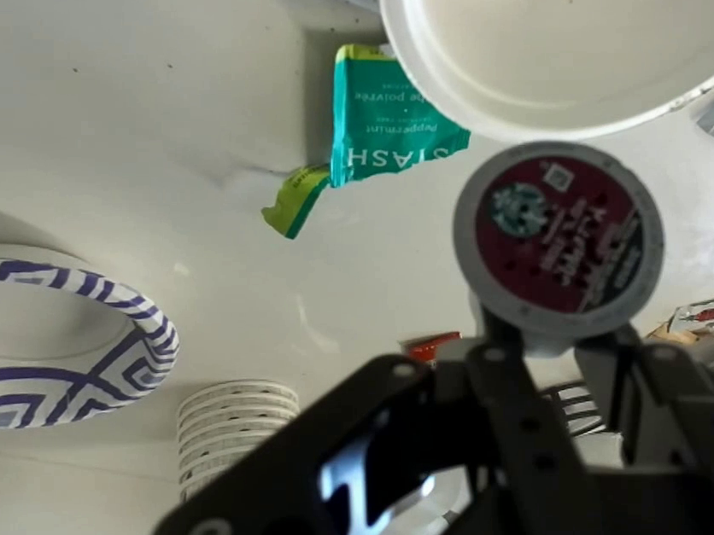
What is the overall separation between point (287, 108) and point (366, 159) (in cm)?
4.4

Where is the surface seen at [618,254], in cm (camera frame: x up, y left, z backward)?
(0.3, -5.8, -13.4)

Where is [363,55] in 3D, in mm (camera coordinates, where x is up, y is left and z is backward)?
(83, -3, -247)

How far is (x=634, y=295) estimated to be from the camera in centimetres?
13.1

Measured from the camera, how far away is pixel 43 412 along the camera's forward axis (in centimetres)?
38.0

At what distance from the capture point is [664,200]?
0.358 meters

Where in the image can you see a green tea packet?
(389,119)

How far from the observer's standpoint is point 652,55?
0.228m

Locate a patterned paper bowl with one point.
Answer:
(4, 397)

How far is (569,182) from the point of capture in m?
0.138

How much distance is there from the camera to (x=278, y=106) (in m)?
0.268

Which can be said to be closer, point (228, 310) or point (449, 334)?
point (228, 310)

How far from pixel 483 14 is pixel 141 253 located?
20.5 centimetres

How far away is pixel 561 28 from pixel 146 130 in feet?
0.568

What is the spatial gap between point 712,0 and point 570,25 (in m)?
0.051

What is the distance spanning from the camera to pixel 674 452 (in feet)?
0.313

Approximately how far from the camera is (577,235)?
5.37 inches

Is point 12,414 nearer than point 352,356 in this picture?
Yes

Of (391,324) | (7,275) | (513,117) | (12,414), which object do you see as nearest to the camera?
(513,117)
